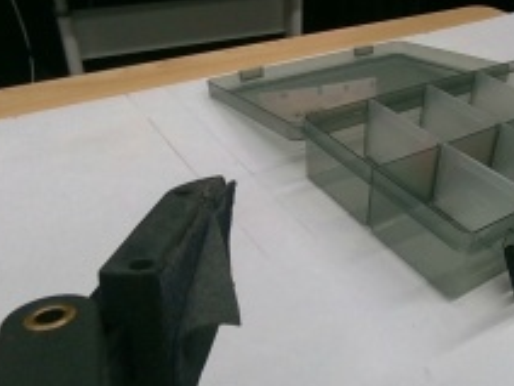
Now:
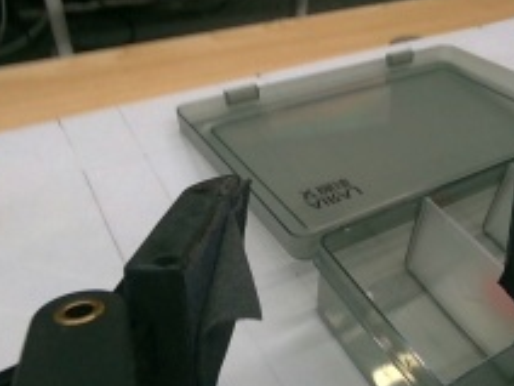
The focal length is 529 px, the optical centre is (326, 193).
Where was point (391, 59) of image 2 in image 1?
[357, 51]
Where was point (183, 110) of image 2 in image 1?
[212, 81]
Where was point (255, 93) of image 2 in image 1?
[260, 72]
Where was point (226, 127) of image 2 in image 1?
[243, 90]
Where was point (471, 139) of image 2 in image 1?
hidden
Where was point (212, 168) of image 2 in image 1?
[234, 114]
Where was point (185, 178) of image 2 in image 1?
[217, 121]
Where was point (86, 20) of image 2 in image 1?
hidden
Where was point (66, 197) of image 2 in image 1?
[139, 131]
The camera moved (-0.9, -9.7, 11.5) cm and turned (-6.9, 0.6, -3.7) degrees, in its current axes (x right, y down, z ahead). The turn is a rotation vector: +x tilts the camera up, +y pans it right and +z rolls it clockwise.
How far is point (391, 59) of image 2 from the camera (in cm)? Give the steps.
Same point in image 1: (357, 51)
Lens distortion: small
Without the rotation = (357, 51) rotated by (6.9, -0.6, 3.7) degrees = (364, -18)
Disparity in y = -18 - 59 = -77 px
Pixels from centre = -18 - 193 = -211 px
Depth = (focal length * move down - pixels from centre * move ahead) / disparity = (529 * (-9.7) - (-211) * 11.5) / (-77) = (-5131.3 - (-2426.5)) / (-77) = -2704.8 / (-77) = 35.1 cm
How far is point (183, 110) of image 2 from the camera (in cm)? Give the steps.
Same point in image 1: (212, 81)
Lens distortion: small
Without the rotation = (212, 81) rotated by (6.9, -0.6, 3.7) degrees = (212, 4)
Disparity in y = 4 - 110 = -106 px
Pixels from centre = 4 - 193 = -189 px
Depth = (focal length * move down - pixels from centre * move ahead) / disparity = (529 * (-9.7) - (-189) * 11.5) / (-106) = (-5131.3 - (-2173.5)) / (-106) = -2957.8 / (-106) = 27.9 cm
